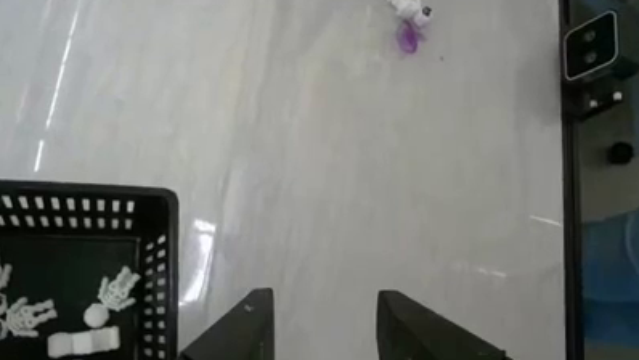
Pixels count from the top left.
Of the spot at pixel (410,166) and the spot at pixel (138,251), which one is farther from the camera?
The spot at pixel (410,166).

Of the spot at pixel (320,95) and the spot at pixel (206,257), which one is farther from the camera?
The spot at pixel (320,95).

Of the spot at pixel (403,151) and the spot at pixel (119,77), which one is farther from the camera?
The spot at pixel (403,151).

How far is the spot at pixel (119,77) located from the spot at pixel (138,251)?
10.5 cm.

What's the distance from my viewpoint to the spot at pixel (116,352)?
25.8 cm.

